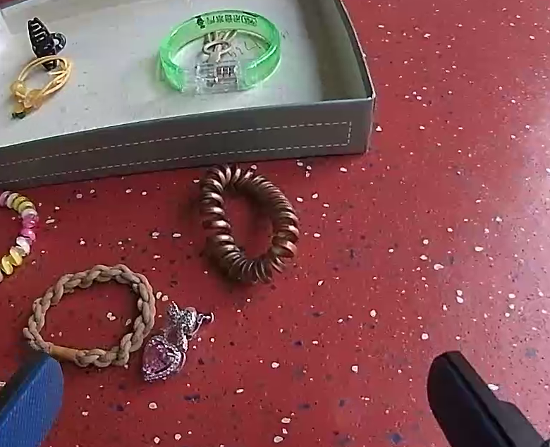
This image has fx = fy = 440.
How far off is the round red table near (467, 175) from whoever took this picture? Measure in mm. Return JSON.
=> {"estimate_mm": 206}
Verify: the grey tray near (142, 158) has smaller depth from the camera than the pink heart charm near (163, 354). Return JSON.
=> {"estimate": false}
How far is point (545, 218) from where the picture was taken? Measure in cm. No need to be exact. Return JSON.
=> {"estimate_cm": 19}
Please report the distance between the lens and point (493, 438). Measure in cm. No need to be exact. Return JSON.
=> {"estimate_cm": 7}
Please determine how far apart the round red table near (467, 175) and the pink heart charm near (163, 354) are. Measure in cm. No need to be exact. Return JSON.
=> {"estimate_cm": 17}
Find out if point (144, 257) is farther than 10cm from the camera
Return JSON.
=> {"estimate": true}
